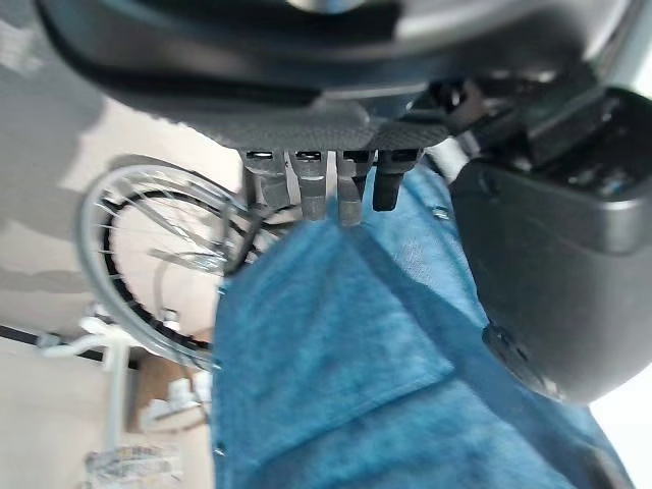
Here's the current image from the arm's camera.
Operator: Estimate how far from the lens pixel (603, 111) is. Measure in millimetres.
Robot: 54 millimetres
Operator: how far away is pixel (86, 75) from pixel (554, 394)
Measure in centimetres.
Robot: 15.3 centimetres
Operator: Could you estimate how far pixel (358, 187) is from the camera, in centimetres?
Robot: 17.0 centimetres
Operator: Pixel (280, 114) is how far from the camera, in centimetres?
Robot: 6.0 centimetres
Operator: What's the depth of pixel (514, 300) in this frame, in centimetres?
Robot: 8.8 centimetres
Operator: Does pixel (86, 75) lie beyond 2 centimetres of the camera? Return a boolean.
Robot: True
